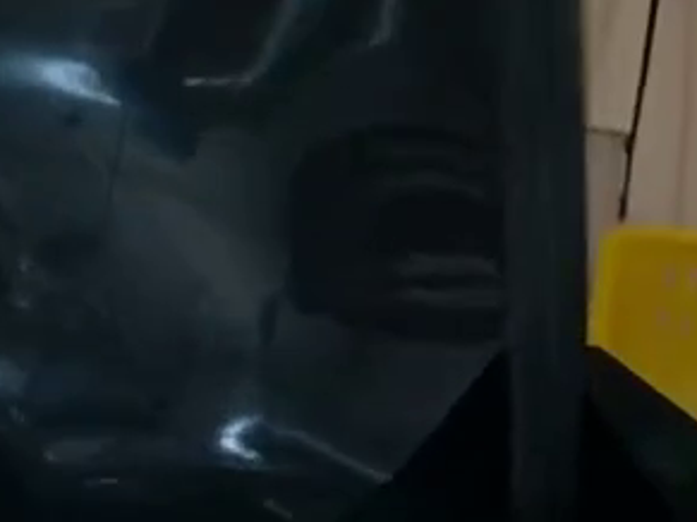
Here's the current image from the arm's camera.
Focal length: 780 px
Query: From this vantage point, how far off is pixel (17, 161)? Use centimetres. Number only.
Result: 18.7
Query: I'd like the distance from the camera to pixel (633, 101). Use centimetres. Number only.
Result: 30.3
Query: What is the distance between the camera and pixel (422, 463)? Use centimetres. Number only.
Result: 7.1
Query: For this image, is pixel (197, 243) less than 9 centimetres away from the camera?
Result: no
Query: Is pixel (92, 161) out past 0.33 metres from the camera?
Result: no
